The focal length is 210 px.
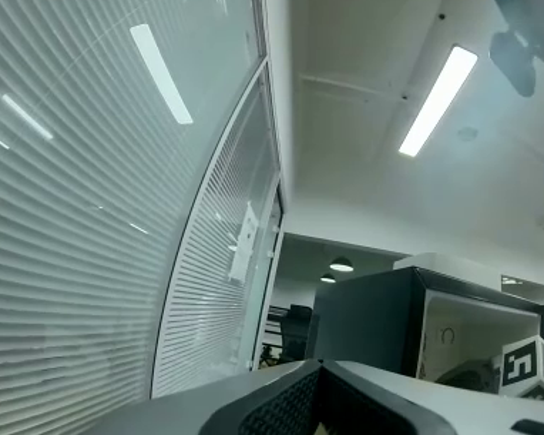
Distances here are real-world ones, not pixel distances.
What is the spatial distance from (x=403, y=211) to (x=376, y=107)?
148.9 centimetres

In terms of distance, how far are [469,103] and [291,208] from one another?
2543mm

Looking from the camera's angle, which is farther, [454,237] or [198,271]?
[454,237]

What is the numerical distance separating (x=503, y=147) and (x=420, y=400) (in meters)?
3.530

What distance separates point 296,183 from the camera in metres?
3.087

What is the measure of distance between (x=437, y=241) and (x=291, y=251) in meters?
2.336

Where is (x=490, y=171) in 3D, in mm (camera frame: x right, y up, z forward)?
(3048, 823, 2141)

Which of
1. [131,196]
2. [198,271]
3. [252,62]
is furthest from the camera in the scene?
[252,62]

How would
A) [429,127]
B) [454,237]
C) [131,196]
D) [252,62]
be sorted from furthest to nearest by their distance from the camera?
[454,237] → [429,127] → [252,62] → [131,196]

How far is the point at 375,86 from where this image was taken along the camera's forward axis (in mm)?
2085

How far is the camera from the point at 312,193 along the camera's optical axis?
3.007 meters

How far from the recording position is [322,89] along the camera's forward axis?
2304 millimetres

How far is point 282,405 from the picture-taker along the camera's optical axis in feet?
0.212

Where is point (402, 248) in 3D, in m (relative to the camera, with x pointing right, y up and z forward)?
(1.754, -0.388, 2.543)

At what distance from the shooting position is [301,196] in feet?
9.873

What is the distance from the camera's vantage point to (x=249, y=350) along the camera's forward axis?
2158 millimetres

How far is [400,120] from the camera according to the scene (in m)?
2.261

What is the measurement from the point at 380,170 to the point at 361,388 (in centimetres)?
345.7

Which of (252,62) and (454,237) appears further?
(454,237)

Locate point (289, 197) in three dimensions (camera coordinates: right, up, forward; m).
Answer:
(0.223, 0.258, 2.779)

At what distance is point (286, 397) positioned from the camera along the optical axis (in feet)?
0.221

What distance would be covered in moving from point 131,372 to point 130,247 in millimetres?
362

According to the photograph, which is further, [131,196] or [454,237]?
[454,237]
